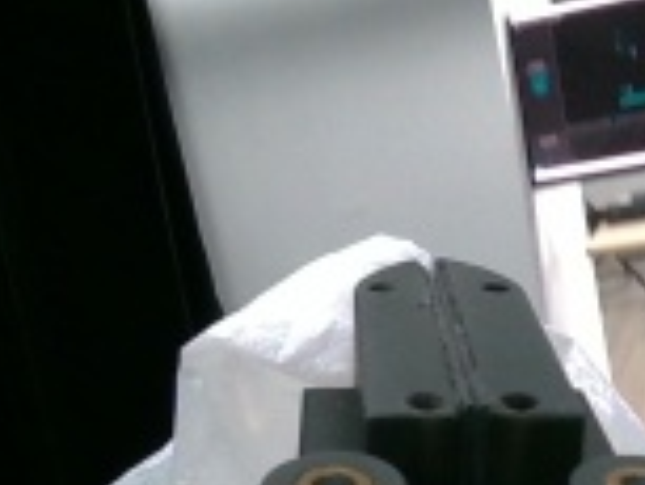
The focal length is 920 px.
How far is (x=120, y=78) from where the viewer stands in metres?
1.623

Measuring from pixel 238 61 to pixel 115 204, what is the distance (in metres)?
0.497

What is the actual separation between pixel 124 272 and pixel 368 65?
2.157 ft

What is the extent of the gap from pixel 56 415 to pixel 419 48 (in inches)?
39.41

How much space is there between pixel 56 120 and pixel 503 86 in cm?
85.7

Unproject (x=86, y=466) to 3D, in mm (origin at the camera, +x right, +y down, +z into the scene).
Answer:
(-441, 420, 1716)

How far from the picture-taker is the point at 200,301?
1987 mm

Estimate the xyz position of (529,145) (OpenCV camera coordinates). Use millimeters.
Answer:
(422, -196, 1866)

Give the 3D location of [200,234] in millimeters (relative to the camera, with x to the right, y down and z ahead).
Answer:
(-272, -17, 2075)

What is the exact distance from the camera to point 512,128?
1.843 meters

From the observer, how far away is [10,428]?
1.679m

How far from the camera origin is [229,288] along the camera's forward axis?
210.5 centimetres

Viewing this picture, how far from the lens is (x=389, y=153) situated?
192.3 cm

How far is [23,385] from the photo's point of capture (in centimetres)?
164.8

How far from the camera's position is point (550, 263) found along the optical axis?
1.940m

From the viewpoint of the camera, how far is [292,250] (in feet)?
6.668
